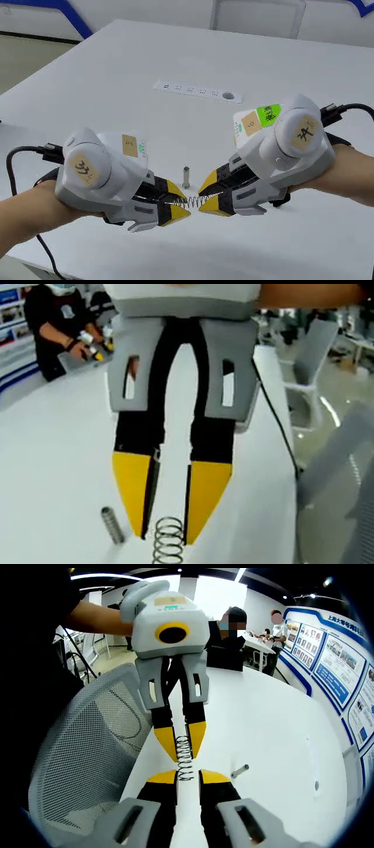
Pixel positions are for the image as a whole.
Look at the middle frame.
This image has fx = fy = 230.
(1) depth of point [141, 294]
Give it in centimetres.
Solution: approximately 10.3 centimeters
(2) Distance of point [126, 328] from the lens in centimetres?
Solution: approximately 12.4 centimeters
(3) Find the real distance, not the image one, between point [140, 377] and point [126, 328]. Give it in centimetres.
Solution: approximately 3.3 centimeters
